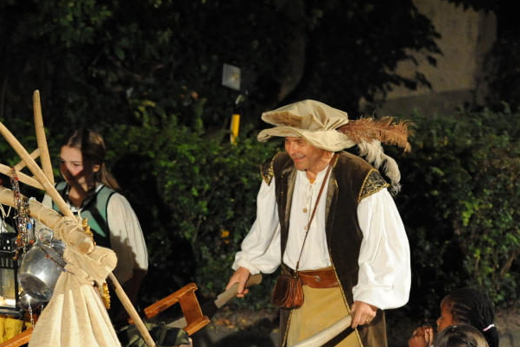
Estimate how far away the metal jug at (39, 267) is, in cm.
699.6
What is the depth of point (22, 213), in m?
7.359
